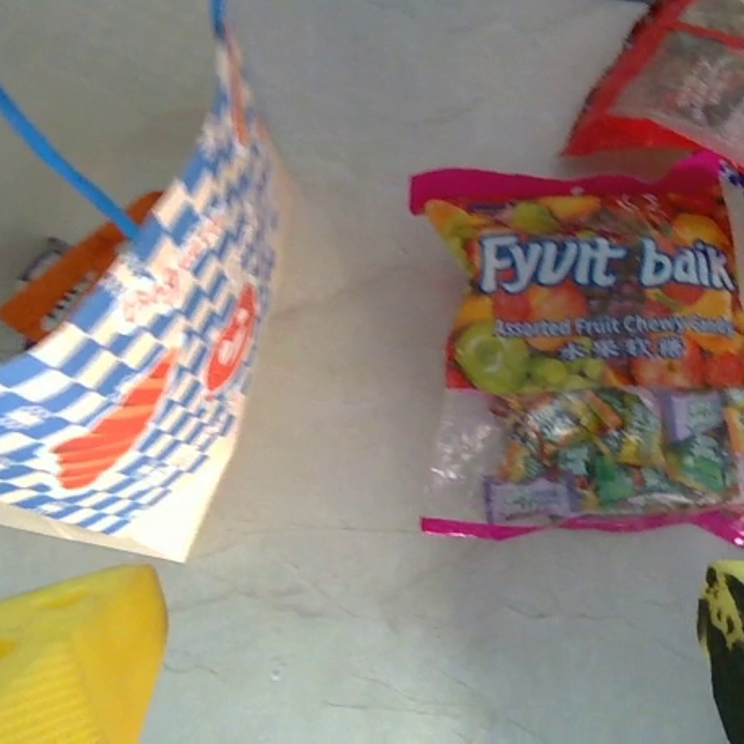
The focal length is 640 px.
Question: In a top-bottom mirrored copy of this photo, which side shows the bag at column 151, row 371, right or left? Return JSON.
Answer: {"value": "left"}

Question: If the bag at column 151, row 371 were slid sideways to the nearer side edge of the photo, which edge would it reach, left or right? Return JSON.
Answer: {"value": "left"}

